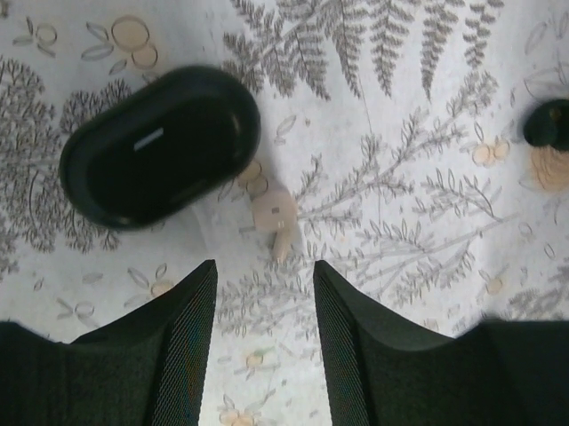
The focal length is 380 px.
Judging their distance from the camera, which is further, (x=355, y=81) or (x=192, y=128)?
(x=355, y=81)

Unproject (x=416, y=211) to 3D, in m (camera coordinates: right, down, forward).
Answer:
(0.060, -0.001, 0.175)

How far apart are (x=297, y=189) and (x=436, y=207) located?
0.224 feet

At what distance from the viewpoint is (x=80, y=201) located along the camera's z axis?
115 mm

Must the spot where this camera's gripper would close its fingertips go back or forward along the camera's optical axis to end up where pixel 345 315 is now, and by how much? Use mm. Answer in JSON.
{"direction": "back", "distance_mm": 60}

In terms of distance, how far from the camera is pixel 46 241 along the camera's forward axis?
136 mm

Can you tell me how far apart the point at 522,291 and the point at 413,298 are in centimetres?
6.9

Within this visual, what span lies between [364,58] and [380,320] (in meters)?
0.100

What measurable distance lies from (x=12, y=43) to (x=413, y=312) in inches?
7.87

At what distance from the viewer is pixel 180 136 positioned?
0.372 ft

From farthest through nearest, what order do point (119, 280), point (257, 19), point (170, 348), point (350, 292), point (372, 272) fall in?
point (372, 272) → point (119, 280) → point (257, 19) → point (350, 292) → point (170, 348)

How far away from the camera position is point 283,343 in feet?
0.599

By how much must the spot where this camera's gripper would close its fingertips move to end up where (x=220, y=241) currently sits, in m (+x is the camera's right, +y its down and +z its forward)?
(-0.019, -0.009, 0.006)

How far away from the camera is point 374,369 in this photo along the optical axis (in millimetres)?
64

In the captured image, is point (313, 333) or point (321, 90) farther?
point (313, 333)

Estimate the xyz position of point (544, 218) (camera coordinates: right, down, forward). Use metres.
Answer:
(0.132, 0.003, 0.197)

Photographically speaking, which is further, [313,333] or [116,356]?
[313,333]

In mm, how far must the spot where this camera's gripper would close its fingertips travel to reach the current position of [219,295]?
30

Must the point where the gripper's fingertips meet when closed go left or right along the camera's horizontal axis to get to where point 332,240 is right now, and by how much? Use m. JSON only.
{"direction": "right", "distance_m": 0.028}

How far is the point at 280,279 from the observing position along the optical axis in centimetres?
16.9

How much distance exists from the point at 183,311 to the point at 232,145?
0.055 meters

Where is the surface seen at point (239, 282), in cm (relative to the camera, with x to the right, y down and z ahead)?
(-1.9, 3.0, 16.4)

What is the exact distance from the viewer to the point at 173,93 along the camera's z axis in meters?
0.112

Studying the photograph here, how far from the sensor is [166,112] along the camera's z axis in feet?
0.365

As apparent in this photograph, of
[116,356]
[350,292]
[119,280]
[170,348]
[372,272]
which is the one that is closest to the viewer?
[116,356]

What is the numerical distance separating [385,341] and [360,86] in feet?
0.346

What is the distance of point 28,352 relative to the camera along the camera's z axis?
34mm
